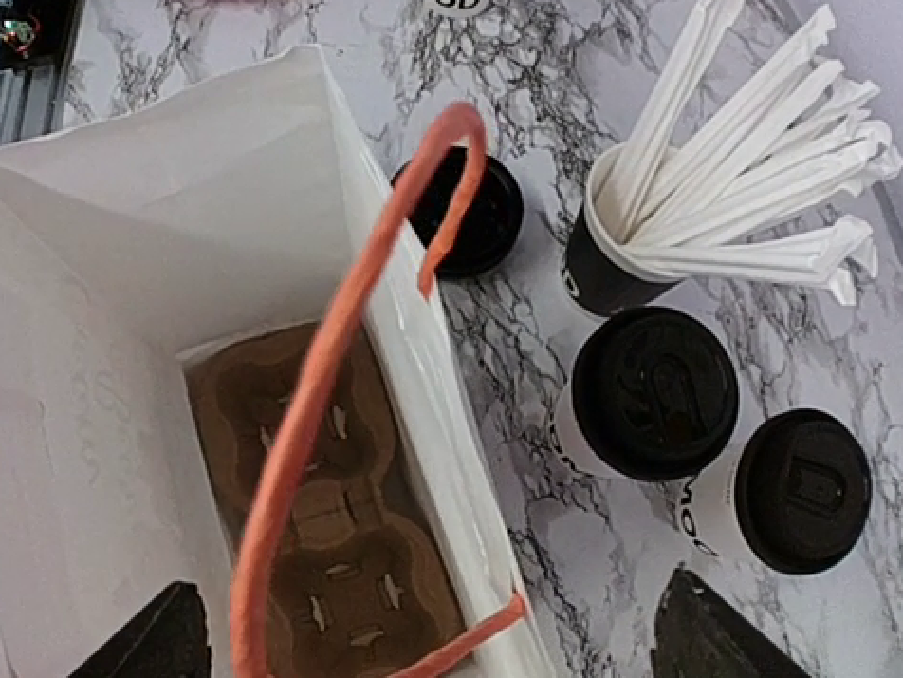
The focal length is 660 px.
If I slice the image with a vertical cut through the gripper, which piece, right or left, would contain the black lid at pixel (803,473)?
right
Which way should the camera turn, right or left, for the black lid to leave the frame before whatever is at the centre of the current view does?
left
